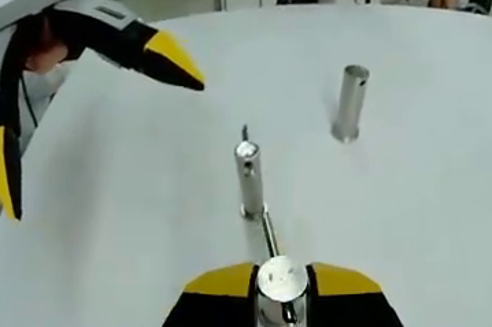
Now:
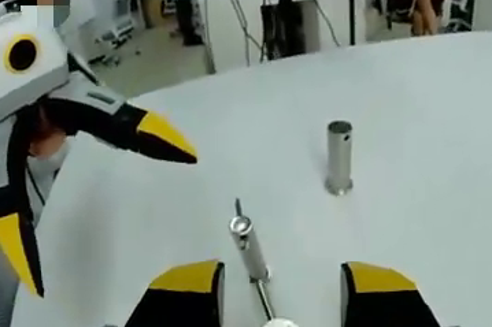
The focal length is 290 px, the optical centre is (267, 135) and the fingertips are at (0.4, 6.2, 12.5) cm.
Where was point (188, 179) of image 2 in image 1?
[192, 109]
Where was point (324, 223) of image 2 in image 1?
[327, 167]
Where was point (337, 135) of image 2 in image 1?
[353, 78]
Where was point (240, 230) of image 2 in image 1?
[245, 156]
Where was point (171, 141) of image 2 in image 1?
[180, 64]
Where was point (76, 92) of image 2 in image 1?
[84, 5]
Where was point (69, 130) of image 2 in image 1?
[71, 45]
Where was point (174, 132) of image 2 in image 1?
[184, 54]
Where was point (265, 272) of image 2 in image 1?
[261, 209]
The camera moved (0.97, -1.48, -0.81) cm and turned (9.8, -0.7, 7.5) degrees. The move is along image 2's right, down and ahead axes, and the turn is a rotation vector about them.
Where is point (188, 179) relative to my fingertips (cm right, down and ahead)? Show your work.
Match in image 1: (192, 109)
Lens distortion: too large to triangulate
Depth ≈ 28.9 cm
Right of the camera ≈ -8.2 cm
Down from the camera ≈ 4.6 cm
From the fingertips = (right, down, depth) - fingertips = (-8.2, 4.6, 28.9) - (0.4, 6.2, 12.5) = (-8.6, -1.6, 16.4) cm
Would the fingertips close on that exact spot? no
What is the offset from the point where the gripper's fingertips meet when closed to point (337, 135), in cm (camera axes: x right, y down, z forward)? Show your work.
Match in image 1: (353, 78)
Lens distortion: too large to triangulate
Depth ≈ 21.4 cm
Right of the camera = (x - centre x) × depth / focal length = (337 - 267) × 21.4 / 290 = 5.2 cm
Down from the camera = (y - centre y) × depth / focal length = (135 - 135) × 21.4 / 290 = 0.0 cm
From the fingertips = (right, down, depth) - fingertips = (5.2, 0.0, 21.4) - (0.4, 6.2, 12.5) = (4.8, -6.2, 8.9) cm
Would the fingertips close on that exact spot? no
